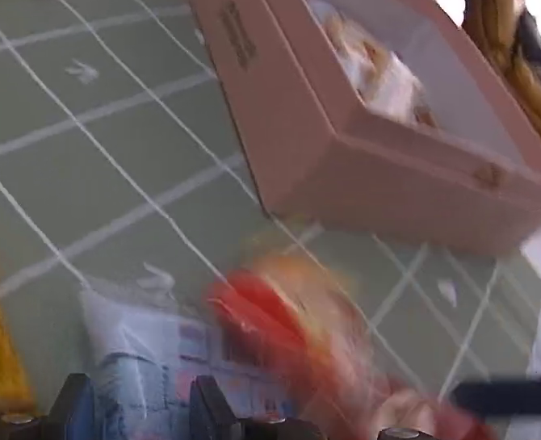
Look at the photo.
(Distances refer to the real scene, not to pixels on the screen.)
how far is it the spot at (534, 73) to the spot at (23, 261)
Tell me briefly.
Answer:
I'd say 2.081 m.
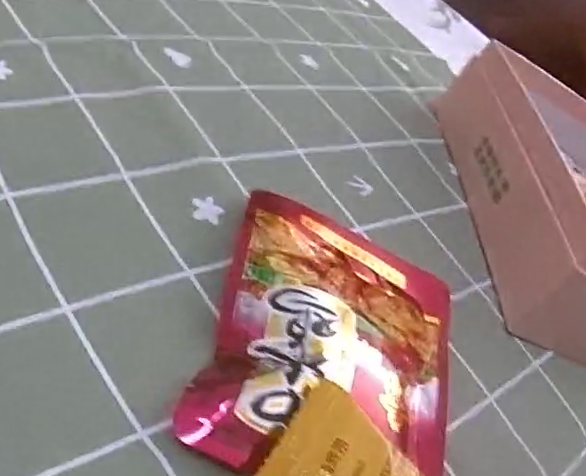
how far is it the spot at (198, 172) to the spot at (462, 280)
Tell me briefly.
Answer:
I'd say 0.142 m.
